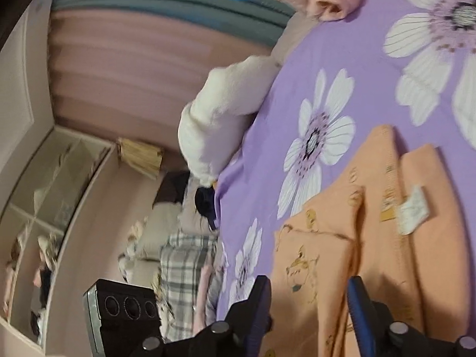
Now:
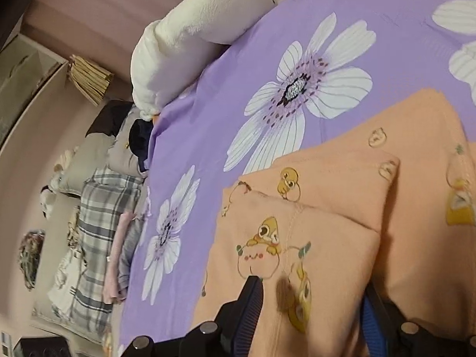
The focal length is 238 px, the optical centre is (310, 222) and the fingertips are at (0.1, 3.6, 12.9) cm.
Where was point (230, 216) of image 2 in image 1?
[280, 250]
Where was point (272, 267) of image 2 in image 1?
[305, 276]
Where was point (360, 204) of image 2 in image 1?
[343, 225]
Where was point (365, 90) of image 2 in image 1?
[351, 135]
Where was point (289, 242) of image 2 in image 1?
[310, 257]
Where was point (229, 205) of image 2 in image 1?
[278, 243]
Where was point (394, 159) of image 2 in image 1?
[359, 189]
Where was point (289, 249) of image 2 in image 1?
[311, 262]
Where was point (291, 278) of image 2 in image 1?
[312, 280]
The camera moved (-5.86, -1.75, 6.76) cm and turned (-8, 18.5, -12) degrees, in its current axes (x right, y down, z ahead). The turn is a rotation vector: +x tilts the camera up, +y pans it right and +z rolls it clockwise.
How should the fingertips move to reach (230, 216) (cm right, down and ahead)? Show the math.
Same point in image 1: (280, 250)
Lens distortion: too large to triangulate
Depth ≈ 18.9 cm
Right of the camera ≈ -6.6 cm
Down from the camera ≈ -0.5 cm
From the fingertips = (right, down, depth) - fingertips = (-6.6, -0.5, 18.9) - (0.1, 3.6, 12.9) = (-6.7, -4.1, 6.0) cm
Between the fingers? no
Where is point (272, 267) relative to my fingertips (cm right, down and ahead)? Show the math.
Same point in image 1: (305, 276)
Lens distortion: small
Without the rotation = (305, 276) rotated by (8, -18.5, 12) degrees = (218, 234)
Parallax in x = 218 - 272 = -54 px
Pixels from centre = 218 - 310 = -92 px
Depth = (focal length · move right - pixels from centre · move ahead) / parallax = (238 · (-5.86) - (-92) · 6.76) / (-54) = (-1394.68 - (-621.92)) / (-54) = -772.76 / (-54) = 14.3 cm
Right of the camera = (x - centre x) · depth / focal length = (272 - 310) · 14.3 / 238 = -2.3 cm
Down from the camera = (y - centre y) · depth / focal length = (267 - 222) · 14.3 / 238 = 2.7 cm
From the fingertips = (right, down, depth) - fingertips = (-2.3, 2.7, 14.3) - (0.1, 3.6, 12.9) = (-2.4, -0.9, 1.4) cm
Between the fingers? maybe
